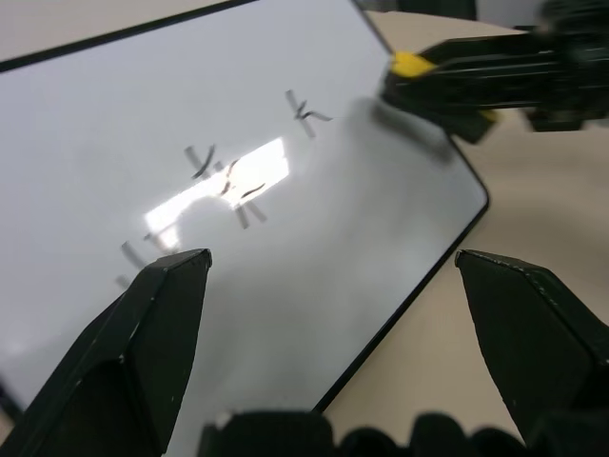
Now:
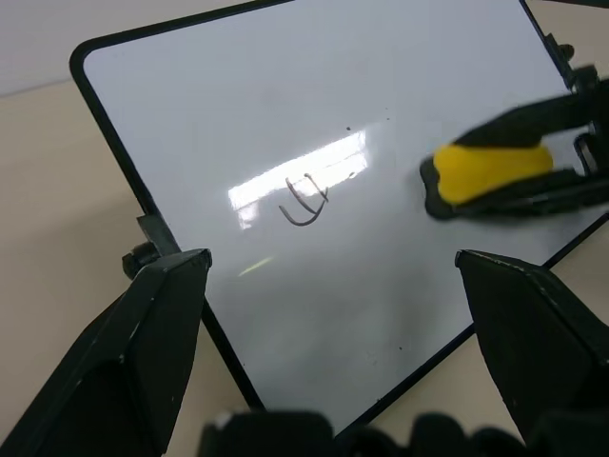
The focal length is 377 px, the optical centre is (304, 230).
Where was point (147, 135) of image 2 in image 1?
out of view
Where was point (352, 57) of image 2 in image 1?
[190, 103]
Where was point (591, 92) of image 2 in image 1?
moved
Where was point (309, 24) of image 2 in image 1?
[138, 74]
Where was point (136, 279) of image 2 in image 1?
on the gripper
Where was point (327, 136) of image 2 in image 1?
[170, 189]
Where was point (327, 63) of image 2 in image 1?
[163, 113]
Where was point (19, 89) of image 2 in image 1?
out of view
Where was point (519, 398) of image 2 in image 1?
on the gripper
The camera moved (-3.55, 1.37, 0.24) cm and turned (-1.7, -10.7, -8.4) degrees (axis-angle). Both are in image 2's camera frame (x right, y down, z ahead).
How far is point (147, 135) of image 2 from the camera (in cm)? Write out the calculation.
Match in image 1: out of view, so can't triangulate
Depth ~ 14.9 cm
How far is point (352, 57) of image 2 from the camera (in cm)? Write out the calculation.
Match in image 1: (190, 103)
Lens distortion: small
Without the rotation = (190, 103) rotated by (1.7, 10.7, 8.4) degrees = (282, 85)
Disparity in x = 282 - 352 = -70 px
Pixels from centre = 282 - 304 = -22 px
Depth = (focal length * move right - pixels from centre * move ahead) / disparity = (377 * (-3.55) - (-22) * 0.24) / (-70) = (-1338.35 - (-5.28)) / (-70) = -1333.07 / (-70) = 19.0 cm
